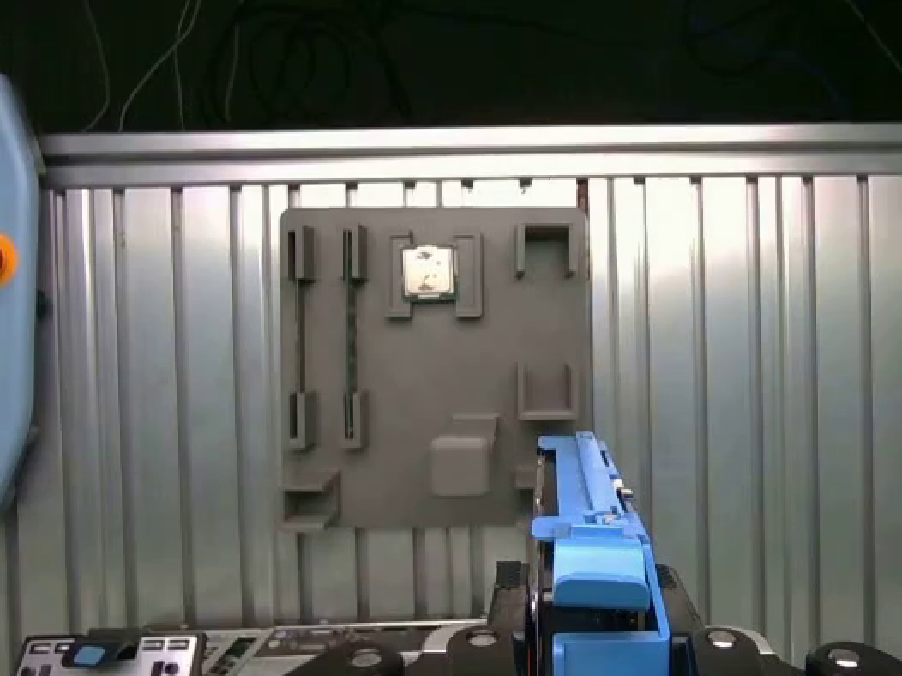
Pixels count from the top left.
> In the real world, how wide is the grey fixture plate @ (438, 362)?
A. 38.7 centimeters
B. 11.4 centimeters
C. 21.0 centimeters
C
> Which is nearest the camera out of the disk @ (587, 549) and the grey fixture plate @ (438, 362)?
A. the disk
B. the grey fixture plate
A
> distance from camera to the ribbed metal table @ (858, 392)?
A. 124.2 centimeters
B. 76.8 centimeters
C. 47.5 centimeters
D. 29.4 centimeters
C
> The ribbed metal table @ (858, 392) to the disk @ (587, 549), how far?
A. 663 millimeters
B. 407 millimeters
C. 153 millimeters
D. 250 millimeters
B
